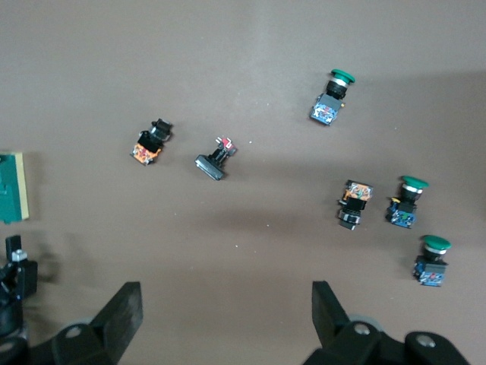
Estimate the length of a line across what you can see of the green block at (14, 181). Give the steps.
Actual size ~ 12.1 cm
Edge pixels: (14, 153), (14, 221)
Size in pixels = 221 - 153 = 68 px
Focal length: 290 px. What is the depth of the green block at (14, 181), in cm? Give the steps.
Depth = focal length * actual size / size in pixels = 290 * 12.1 / 68 = 51.6 cm
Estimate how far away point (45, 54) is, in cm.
47.7
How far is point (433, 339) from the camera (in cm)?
9.4
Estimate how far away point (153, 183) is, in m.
0.506
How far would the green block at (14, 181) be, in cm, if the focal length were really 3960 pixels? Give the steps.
Depth = focal length * actual size / size in pixels = 3960 * 12.1 / 68 = 704.6 cm
